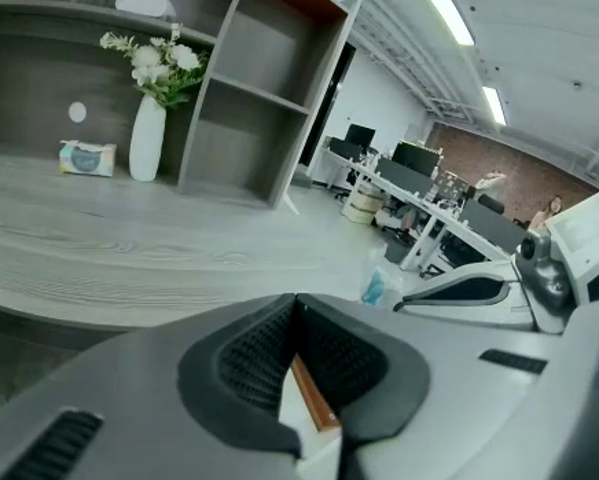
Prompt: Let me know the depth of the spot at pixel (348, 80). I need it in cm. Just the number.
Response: 291.2

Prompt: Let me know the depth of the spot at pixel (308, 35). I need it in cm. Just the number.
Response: 38.5

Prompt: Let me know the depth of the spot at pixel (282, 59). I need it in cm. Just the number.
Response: 40.8

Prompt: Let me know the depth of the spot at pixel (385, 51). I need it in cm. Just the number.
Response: 247.2

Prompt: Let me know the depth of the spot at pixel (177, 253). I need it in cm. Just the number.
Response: 29.1

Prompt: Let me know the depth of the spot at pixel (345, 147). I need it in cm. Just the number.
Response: 298.9

